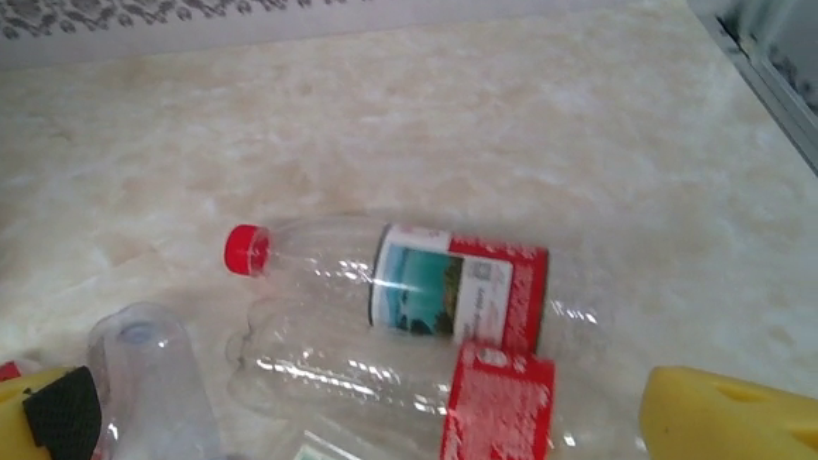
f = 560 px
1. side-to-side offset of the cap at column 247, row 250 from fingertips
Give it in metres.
0.072 to the left
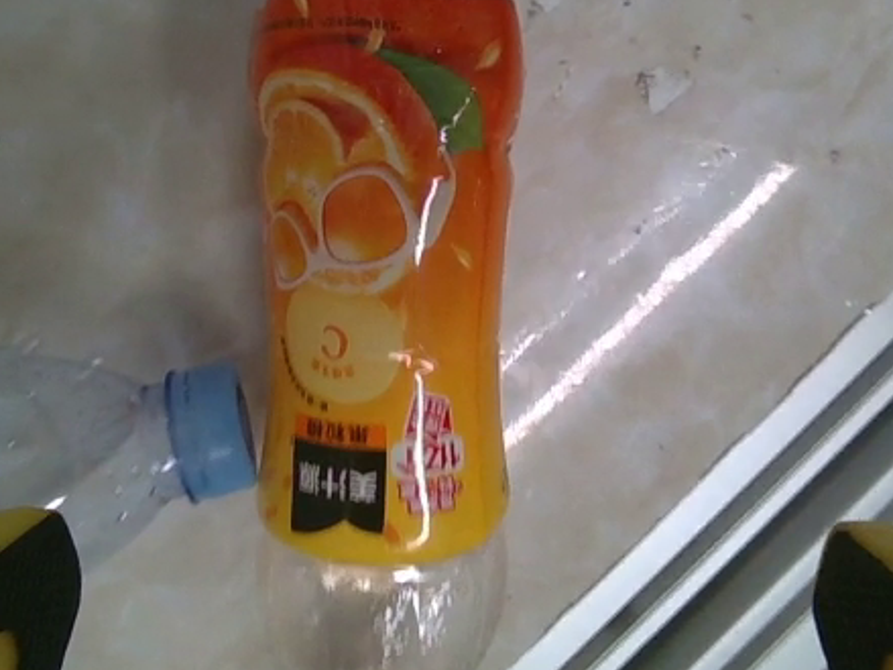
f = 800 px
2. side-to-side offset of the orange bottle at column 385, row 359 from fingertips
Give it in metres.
0.013 to the left
